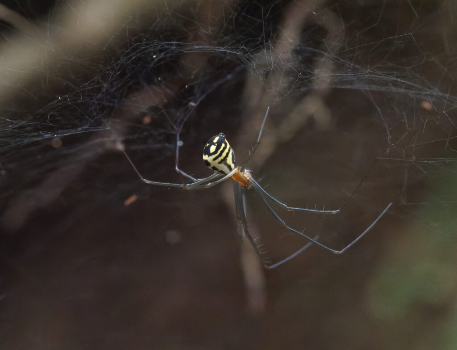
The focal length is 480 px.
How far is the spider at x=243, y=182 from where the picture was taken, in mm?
69 millimeters

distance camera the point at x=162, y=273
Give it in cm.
7.7 centimeters

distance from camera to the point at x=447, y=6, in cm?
5.7 centimeters

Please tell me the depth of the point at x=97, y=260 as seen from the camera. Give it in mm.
77 millimeters

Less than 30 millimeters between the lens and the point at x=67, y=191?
No

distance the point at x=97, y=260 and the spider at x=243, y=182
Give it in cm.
2.7 centimeters

